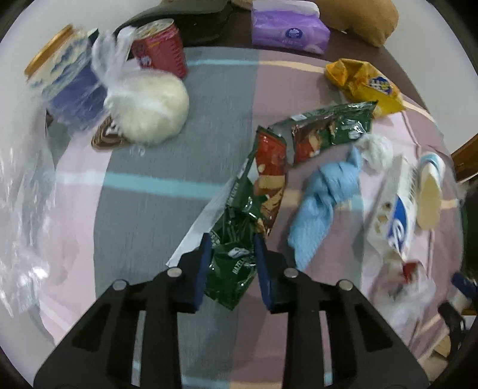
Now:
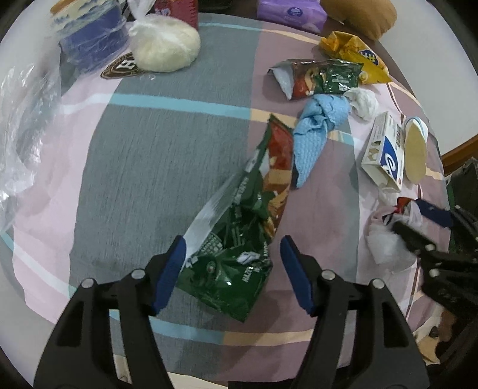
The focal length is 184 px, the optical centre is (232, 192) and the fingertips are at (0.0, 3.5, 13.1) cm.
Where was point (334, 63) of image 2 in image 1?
[343, 110]
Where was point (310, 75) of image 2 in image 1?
[315, 132]
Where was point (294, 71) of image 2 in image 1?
[295, 136]
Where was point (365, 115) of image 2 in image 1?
[378, 167]
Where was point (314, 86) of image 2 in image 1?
[320, 144]
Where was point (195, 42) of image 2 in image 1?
[182, 102]
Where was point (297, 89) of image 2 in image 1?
[300, 155]
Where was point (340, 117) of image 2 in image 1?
[347, 192]
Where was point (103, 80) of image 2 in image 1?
[94, 152]
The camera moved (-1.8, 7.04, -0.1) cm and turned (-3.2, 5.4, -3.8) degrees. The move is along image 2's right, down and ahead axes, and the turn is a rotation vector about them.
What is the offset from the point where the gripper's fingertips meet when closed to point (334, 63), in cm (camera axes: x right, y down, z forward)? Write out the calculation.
Same point in image 1: (343, 110)
Lens distortion: too large to triangulate
Depth ~ 15.5 cm
Right of the camera ~ 12.4 cm
Down from the camera ~ -15.6 cm
Offset = (right, down, depth) - fingertips = (12.4, -15.6, 15.5) - (0.0, 3.5, 13.1) = (12.4, -19.1, 2.4) cm
Is that point where the fingertips would close? no
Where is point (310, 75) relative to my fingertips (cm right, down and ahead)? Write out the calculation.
Same point in image 1: (315, 132)
Lens distortion: too large to triangulate
Depth ~ 15.9 cm
Right of the camera ~ 8.7 cm
Down from the camera ~ -12.9 cm
Offset = (right, down, depth) - fingertips = (8.7, -12.9, 15.9) - (0.0, 3.5, 13.1) = (8.7, -16.4, 2.8) cm
Is that point where the fingertips would close? no
